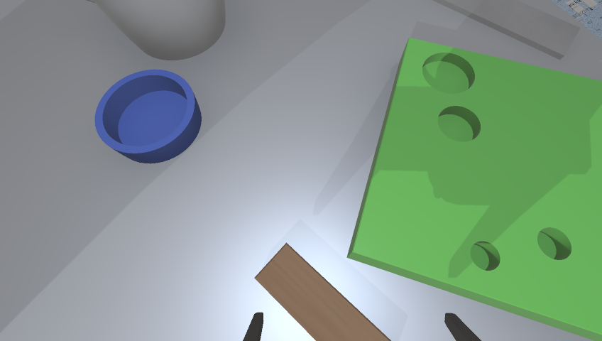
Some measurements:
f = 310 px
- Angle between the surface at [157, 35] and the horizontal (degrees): 81
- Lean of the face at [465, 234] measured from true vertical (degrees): 90
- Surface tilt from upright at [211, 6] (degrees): 8
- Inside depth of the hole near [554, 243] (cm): 1.0
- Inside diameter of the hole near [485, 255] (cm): 1.4
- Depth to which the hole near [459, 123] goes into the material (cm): 0.9
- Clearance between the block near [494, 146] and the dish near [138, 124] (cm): 11.1
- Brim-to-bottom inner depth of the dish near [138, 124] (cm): 1.4
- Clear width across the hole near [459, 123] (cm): 2.4
